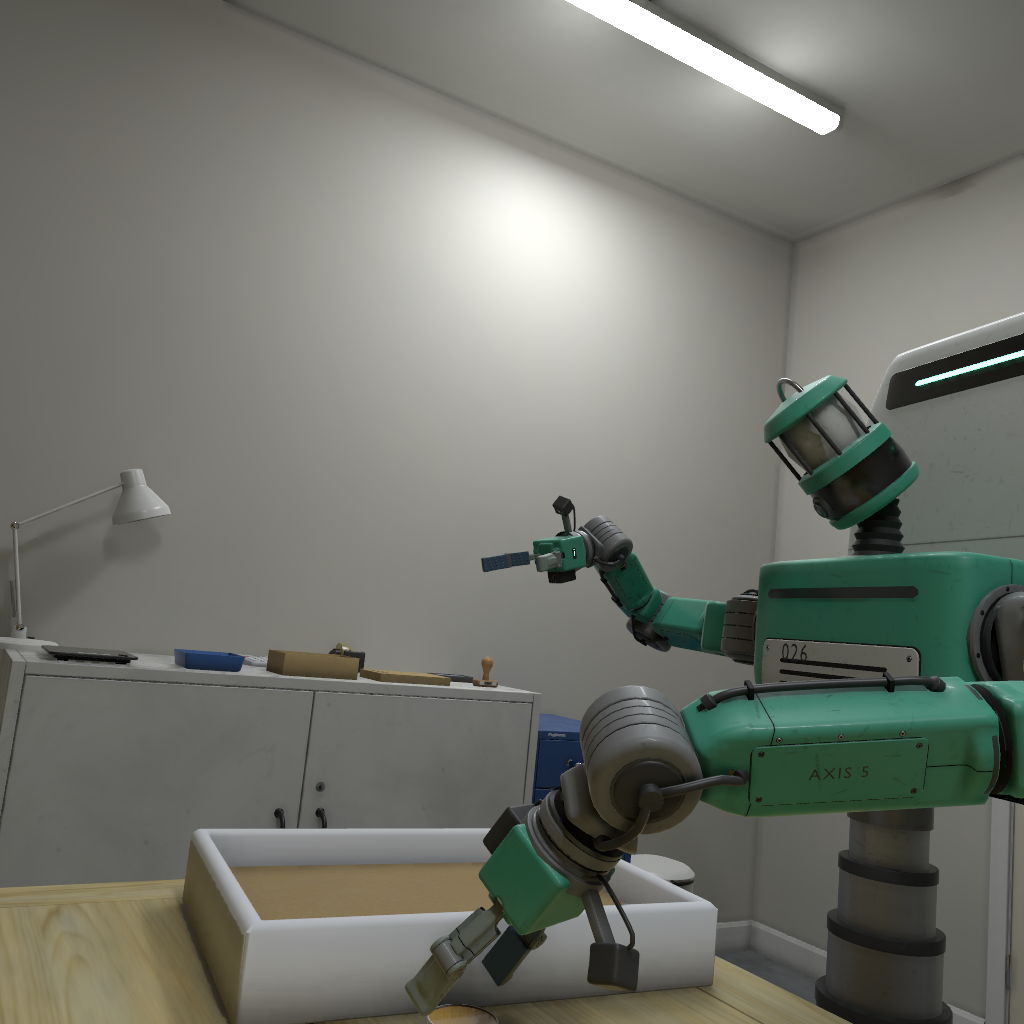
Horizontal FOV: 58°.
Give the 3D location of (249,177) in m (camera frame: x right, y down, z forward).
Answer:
(-0.732, -0.933, 2.567)

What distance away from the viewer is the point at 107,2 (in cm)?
240.1

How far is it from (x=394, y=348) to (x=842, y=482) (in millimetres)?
1806

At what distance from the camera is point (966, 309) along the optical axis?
299.5 centimetres

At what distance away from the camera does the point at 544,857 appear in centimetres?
59.9

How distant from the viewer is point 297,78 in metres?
2.658

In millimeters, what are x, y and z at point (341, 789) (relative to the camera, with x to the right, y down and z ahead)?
(-381, 620, 2056)

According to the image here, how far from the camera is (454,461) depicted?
2.846 metres

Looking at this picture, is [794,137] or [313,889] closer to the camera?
[313,889]

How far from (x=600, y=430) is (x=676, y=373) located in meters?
0.417

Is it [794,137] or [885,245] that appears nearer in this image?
[794,137]

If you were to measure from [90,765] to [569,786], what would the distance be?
1492mm

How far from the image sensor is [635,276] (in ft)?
10.719

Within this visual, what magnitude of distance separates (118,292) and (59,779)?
124.4cm

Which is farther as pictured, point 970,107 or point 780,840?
point 780,840

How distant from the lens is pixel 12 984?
0.680 metres

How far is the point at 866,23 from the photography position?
7.859 feet

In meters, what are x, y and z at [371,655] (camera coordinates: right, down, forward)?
(-0.407, 0.415, 2.666)

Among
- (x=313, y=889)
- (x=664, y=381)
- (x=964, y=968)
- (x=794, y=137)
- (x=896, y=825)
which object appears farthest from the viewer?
(x=664, y=381)

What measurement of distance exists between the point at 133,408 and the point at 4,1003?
1.931 metres

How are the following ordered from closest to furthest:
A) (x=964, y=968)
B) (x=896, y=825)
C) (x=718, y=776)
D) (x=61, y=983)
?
(x=718, y=776) < (x=61, y=983) < (x=896, y=825) < (x=964, y=968)

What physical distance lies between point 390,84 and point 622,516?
156.2 cm

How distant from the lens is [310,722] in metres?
2.035
